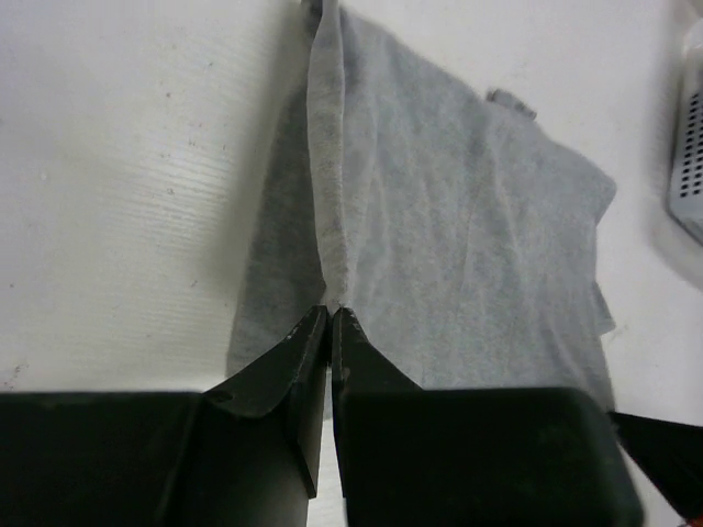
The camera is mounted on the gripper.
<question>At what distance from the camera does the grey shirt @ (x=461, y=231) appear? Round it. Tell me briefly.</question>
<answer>Roughly 31 cm.</answer>
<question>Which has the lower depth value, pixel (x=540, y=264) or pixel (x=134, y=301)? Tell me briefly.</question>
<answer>I'd say pixel (x=134, y=301).</answer>
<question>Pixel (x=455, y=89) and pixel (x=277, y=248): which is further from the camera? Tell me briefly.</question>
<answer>Pixel (x=455, y=89).</answer>
